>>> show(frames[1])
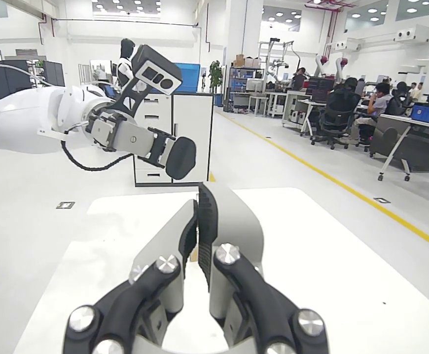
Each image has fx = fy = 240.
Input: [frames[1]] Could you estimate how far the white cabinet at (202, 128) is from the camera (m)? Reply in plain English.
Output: Relative to the camera, the white cabinet at (202, 128) sits at a depth of 1.99 metres.
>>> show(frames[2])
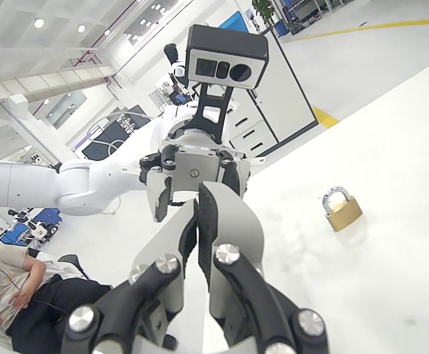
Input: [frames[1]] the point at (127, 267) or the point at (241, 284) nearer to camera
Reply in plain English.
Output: The nearer to the camera, of the point at (127, 267) and the point at (241, 284), is the point at (241, 284).
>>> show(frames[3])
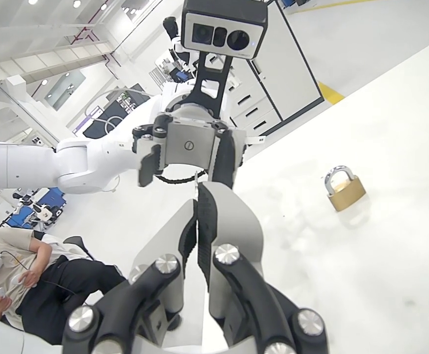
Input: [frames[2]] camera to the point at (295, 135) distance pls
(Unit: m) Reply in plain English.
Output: The camera is separated from the point at (295, 135) by 2.03 metres.
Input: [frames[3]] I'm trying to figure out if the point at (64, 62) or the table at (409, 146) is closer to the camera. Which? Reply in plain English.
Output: Comparing the point at (64, 62) and the table at (409, 146), the smaller distance from the camera belongs to the table at (409, 146).
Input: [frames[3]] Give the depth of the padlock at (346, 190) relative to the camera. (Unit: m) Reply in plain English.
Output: The camera's distance to the padlock at (346, 190) comes out to 0.32 metres.
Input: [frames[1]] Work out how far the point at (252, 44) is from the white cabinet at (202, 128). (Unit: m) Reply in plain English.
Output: The 3D distance between the point at (252, 44) and the white cabinet at (202, 128) comes to 3.69 metres.
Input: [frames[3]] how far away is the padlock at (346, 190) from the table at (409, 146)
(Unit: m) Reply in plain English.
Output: A string stretched from the table at (409, 146) to the padlock at (346, 190) would measure 0.11 metres.
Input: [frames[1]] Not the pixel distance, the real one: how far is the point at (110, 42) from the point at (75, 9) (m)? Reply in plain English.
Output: Measured point to point, the point at (110, 42) and the point at (75, 9) are 1.02 metres apart.
